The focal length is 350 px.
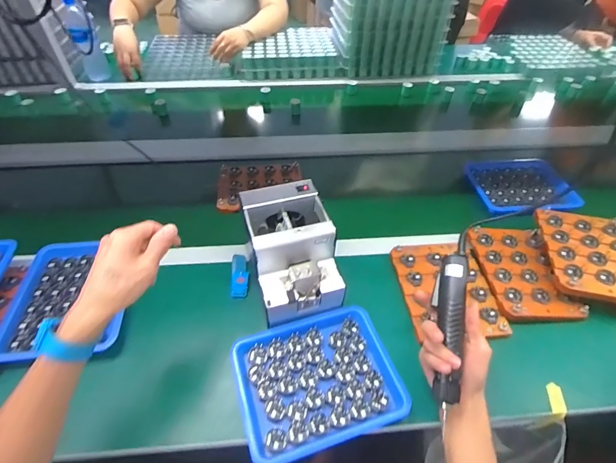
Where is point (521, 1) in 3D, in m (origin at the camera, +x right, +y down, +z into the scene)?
(0.920, -0.992, 1.525)

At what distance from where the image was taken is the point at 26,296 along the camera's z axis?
1.935 feet

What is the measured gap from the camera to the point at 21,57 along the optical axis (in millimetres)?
1192

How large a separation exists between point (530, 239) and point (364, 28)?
87.4 cm

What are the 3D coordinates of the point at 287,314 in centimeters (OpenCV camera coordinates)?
(-3.1, 12.8, 54.6)

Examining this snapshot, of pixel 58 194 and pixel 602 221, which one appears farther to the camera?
pixel 58 194

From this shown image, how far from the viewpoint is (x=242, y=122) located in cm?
168.7

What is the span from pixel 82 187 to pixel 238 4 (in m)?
1.070

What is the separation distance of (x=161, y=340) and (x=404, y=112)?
109.7cm

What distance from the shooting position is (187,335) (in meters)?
0.716

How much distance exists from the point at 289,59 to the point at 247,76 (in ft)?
0.526

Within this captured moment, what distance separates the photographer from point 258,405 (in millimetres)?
483

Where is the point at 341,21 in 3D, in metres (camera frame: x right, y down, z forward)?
(0.118, -0.749, 1.264)

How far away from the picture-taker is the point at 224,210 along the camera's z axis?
76.0cm

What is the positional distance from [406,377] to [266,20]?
130.2 cm

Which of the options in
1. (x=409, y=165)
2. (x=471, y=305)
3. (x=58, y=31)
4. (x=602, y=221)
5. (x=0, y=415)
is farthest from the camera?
(x=409, y=165)

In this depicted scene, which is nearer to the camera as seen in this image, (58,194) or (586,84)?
(586,84)

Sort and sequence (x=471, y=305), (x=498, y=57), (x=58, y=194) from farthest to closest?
(x=58, y=194) → (x=498, y=57) → (x=471, y=305)

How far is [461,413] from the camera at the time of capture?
1.485 feet

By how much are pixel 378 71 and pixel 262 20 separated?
1.570 ft

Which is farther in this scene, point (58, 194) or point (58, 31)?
point (58, 194)

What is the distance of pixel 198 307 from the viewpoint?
73.0 centimetres

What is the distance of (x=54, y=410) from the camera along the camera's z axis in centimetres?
37.3
